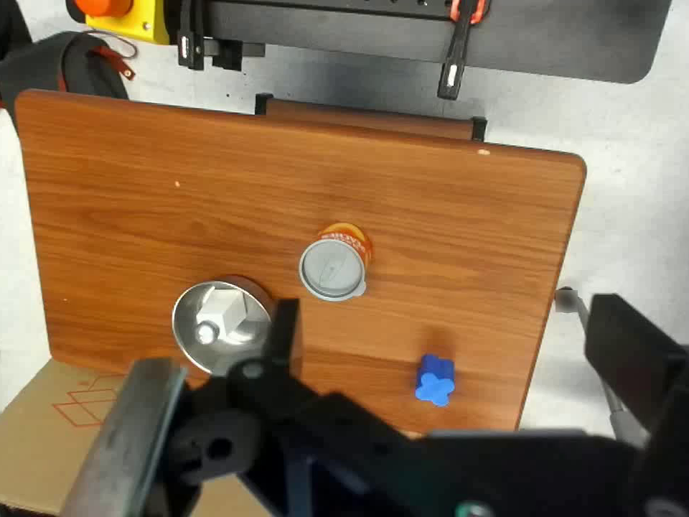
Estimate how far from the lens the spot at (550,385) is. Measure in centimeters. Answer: Around 140 cm.
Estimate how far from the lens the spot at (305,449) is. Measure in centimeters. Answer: Around 9 cm.
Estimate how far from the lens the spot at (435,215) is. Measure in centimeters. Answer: Around 53 cm.
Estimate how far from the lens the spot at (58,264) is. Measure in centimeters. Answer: Around 64 cm.
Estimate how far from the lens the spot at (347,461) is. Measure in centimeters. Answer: Around 8 cm.
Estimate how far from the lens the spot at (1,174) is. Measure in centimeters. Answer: Around 151 cm.
